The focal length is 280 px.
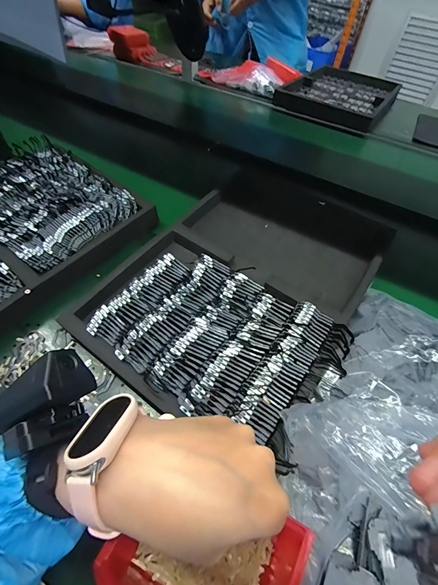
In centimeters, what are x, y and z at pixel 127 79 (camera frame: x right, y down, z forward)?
(-33.9, -79.1, 105.5)

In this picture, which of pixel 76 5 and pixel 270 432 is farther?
pixel 76 5

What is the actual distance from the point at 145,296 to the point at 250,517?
28.6 cm

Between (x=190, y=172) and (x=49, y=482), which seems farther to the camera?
(x=190, y=172)

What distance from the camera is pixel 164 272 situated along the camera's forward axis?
397 millimetres

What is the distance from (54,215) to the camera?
453mm

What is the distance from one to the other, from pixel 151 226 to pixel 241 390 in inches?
12.78

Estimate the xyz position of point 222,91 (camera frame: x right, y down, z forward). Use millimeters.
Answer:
(11, -674, 954)

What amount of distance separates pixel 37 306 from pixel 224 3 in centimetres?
151.5

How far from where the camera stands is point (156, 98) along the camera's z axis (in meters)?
1.061

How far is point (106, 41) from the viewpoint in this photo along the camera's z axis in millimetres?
1123

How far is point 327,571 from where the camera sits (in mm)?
246

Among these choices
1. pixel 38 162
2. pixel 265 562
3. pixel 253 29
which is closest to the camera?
pixel 265 562

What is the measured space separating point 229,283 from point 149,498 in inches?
10.90

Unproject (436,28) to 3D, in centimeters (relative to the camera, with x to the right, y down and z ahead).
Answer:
(144.4, -175.3, 188.7)

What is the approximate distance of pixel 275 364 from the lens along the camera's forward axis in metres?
0.317

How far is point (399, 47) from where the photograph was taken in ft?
6.634

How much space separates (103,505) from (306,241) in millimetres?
437

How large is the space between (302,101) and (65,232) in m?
0.771

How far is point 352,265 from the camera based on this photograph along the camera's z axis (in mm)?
435

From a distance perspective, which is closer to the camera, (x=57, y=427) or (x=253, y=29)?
(x=57, y=427)

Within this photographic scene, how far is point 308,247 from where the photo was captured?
0.465 meters

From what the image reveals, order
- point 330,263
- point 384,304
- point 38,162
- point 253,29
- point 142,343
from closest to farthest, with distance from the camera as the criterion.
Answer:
point 142,343 < point 384,304 < point 330,263 < point 38,162 < point 253,29
